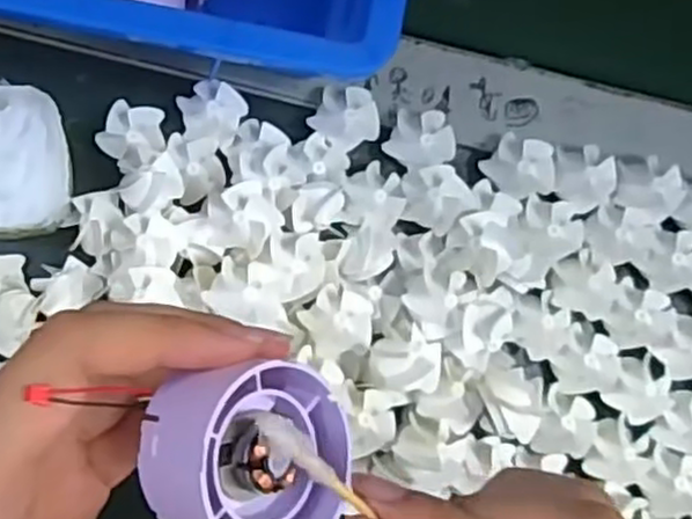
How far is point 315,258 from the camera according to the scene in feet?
1.232

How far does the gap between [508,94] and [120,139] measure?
8.07 inches

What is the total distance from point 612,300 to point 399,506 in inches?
10.16

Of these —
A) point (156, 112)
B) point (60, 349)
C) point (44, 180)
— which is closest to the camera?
point (60, 349)

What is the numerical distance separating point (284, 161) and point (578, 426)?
0.627ft

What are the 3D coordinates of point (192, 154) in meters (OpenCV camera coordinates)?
(-0.075, -0.051, 0.378)

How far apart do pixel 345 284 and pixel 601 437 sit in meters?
0.142

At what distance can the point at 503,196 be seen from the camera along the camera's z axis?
42.4 centimetres

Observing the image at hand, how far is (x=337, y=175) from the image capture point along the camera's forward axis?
402 millimetres

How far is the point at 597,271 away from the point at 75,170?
0.867 ft

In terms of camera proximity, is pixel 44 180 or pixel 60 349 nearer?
pixel 60 349

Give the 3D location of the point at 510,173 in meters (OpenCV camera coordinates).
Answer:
(0.077, -0.044, 0.422)

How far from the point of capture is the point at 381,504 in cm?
20.6

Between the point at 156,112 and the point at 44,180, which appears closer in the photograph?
the point at 44,180

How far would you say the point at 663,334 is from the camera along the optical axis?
43.8 centimetres

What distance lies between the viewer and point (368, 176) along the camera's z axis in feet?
1.320

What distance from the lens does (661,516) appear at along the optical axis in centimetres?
43.8

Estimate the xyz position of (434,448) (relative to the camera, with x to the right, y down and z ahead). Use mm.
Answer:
(35, 82, 376)

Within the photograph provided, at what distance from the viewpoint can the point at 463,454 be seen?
0.387 m

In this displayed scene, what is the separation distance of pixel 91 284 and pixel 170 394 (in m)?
0.189

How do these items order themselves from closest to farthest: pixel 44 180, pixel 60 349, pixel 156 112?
pixel 60 349 → pixel 44 180 → pixel 156 112

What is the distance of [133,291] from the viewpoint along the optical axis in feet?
1.113
